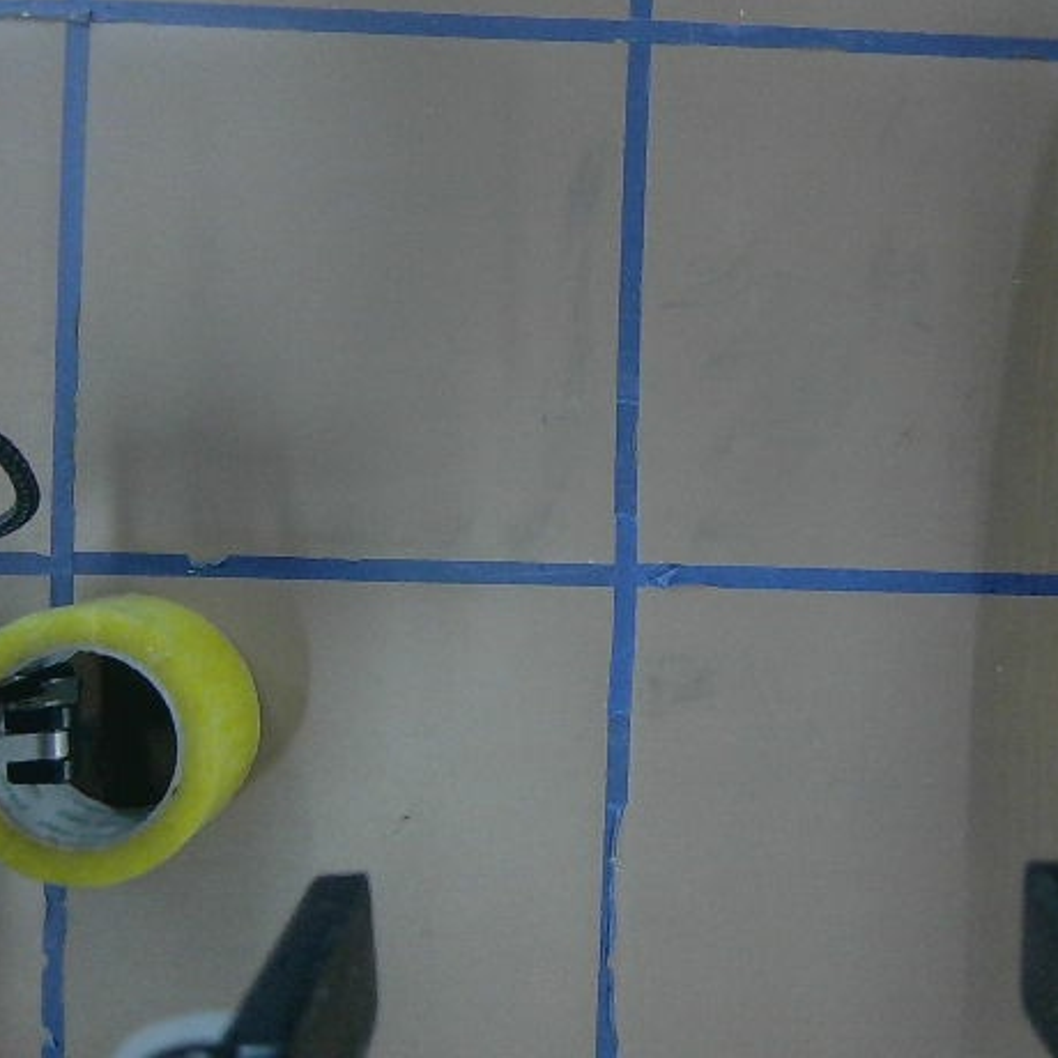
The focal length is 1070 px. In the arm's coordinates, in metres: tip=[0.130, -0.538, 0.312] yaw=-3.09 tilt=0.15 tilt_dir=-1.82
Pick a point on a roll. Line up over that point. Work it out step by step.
Roll: pixel (63, 838)
Where the gripper would land: (615, 671)
Error right in the image: about -0.224 m
Error up in the image: about -0.058 m
Image right, in the arm's axes = (cos(yaw), sin(yaw)) = (cos(-3.09), sin(-3.09)) = (-0.999, -0.052)
Image up, in the arm's axes = (-sin(yaw), cos(yaw)) = (0.052, -0.999)
Move = error right * image right + error up * image up = -0.224 * (-0.999, -0.052) + (-0.058) * (0.052, -0.999) = (0.221, 0.070) m
Target = tip + move = (0.130, -0.538) + (0.221, 0.070) = (0.351, -0.468) m
Distance to move = sqrt(0.221^2 + 0.070^2) = 0.232 m
Already lined up (within 0.02 m)? 0.232 >= 0.02, so no
